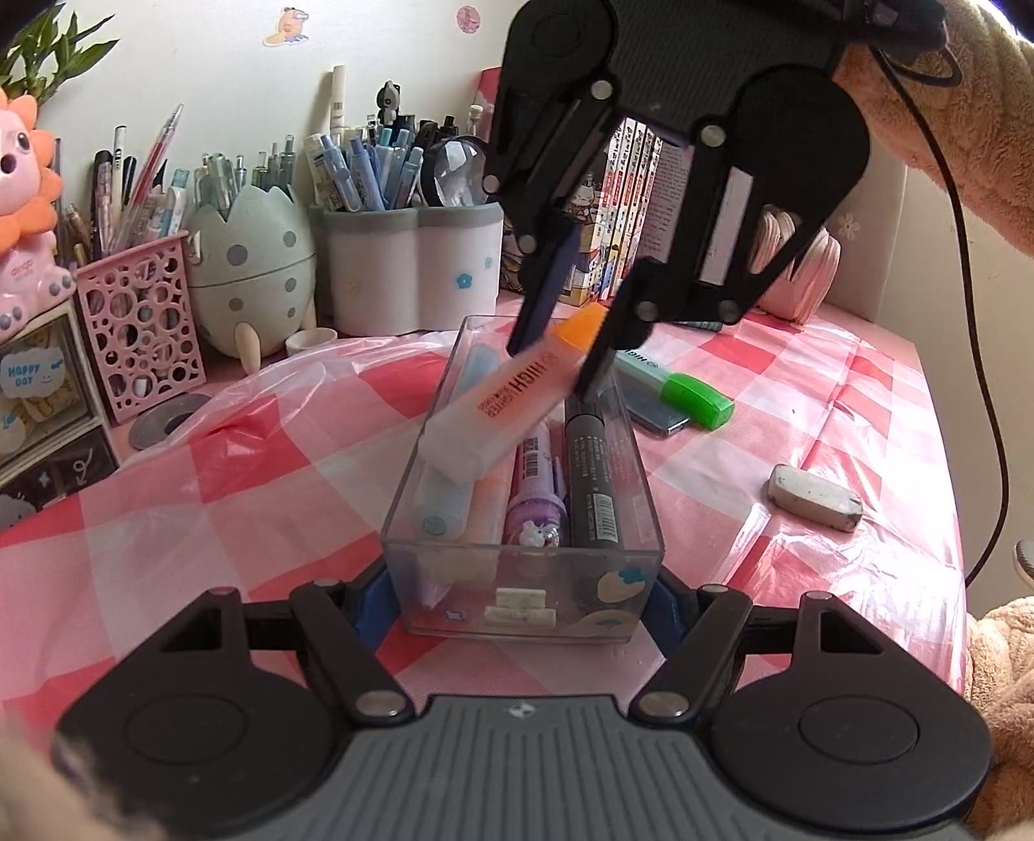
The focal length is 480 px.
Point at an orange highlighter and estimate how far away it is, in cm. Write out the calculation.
Location: (503, 415)
Opposite edges: (498, 369), (545, 417)
Span in the image = √((545 - 498)² + (417 - 369)²) = 67 px
Actual span ≈ 2.4 cm
Distance = focal length × actual span / span in the image = 480 × 2.4 / 67 = 17.2 cm
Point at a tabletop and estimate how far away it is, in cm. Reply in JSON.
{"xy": [257, 503], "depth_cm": 17.8}
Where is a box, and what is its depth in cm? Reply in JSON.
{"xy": [517, 517], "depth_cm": 14.8}
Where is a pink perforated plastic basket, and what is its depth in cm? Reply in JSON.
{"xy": [139, 323], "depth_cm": 20.6}
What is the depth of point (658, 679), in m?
0.063
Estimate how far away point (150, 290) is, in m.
0.203
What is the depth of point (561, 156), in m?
0.137
